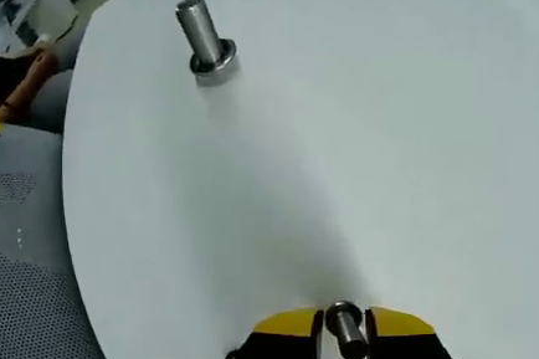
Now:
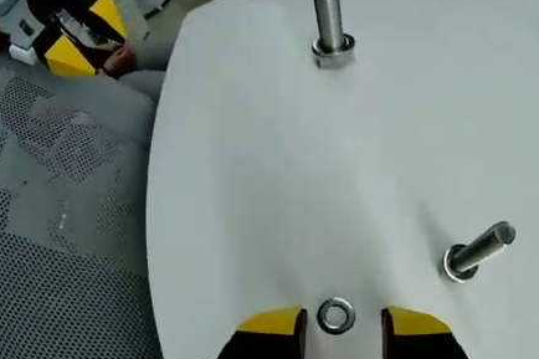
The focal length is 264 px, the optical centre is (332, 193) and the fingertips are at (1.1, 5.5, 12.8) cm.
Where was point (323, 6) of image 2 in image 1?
[190, 20]
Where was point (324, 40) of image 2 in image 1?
[200, 54]
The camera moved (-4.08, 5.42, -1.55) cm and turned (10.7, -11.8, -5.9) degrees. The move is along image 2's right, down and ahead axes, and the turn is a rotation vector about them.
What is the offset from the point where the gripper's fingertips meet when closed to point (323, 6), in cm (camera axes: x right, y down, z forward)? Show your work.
In image 1: (190, 20)
Lens distortion: noticeable, but triangulation still works here
Without the rotation = (190, 20) rotated by (-10.7, 11.8, 5.9) degrees = (276, 84)
Parallax in y = 84 − 6 = 78 px
Pixels from centre = 84 − 193 = -109 px
Depth = (focal length × move down − pixels from centre × move ahead) ÷ parallax = (264 × 5.42 − (-109) × (-1.55)) ÷ 78 = (1430.88 − 168.95) ÷ 78 = 1261.93 ÷ 78 = 16.2 cm
Right of the camera ≈ -0.7 cm
Down from the camera ≈ -14.1 cm
From the fingertips = (right, down, depth) − fingertips = (-0.7, -14.1, 16.2) − (1.1, 5.5, 12.8) = (-1.8, -19.6, 3.4) cm
Is that point where the fingertips would close? no
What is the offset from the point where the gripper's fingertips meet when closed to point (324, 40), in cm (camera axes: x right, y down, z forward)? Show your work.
In image 1: (200, 54)
Lens distortion: noticeable, but triangulation still works here
Without the rotation = (200, 54) rotated by (-10.7, 11.8, 5.9) degrees = (280, 111)
Parallax in y = 111 − 40 = 71 px
Pixels from centre = 111 − 193 = -82 px
Depth = (focal length × move down − pixels from centre × move ahead) ÷ parallax = (264 × 5.42 − (-82) × (-1.55)) ÷ 71 = (1430.88 − 127.1) ÷ 71 = 1303.78 ÷ 71 = 18.4 cm
Right of the camera ≈ -0.6 cm
Down from the camera ≈ -12.3 cm
From the fingertips = (right, down, depth) − fingertips = (-0.6, -12.3, 18.4) − (1.1, 5.5, 12.8) = (-1.7, -17.8, 5.6) cm
Is that point where the fingertips would close? no
